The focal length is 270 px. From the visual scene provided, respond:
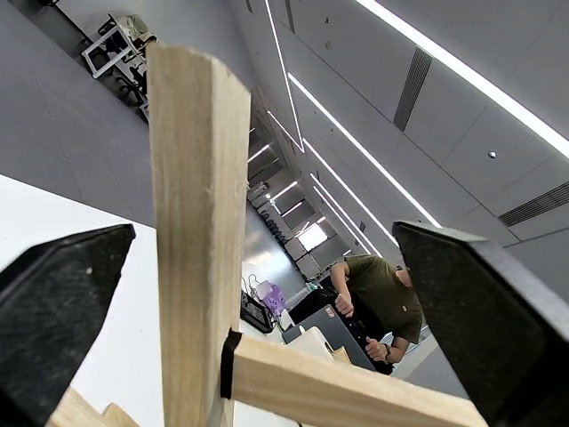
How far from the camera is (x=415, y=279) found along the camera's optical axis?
8.3 cm

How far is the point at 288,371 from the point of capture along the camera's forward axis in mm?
99

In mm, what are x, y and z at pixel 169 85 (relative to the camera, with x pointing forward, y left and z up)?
(59, 24, 30)

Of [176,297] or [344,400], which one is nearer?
[176,297]

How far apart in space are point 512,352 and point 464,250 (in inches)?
0.84

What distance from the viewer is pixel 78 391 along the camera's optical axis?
26.4 centimetres

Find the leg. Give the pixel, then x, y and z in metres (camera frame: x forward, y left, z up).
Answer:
(197, 223), at (0.069, 0.022, 0.000)

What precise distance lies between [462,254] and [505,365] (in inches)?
0.89

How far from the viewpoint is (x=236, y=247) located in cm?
9.2

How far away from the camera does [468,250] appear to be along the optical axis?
0.198 ft

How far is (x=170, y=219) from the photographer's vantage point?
0.226 feet

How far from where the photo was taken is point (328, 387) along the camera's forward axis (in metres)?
0.100

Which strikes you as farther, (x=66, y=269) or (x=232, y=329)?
(x=232, y=329)

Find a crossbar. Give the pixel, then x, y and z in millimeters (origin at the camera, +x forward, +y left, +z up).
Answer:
(347, 387), at (102, -25, -62)

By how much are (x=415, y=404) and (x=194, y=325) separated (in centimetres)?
9.0

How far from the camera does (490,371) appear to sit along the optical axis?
0.054 meters

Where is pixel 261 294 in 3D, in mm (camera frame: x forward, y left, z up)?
(993, 72, -265)

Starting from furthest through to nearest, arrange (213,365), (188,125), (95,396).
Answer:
(95,396)
(213,365)
(188,125)
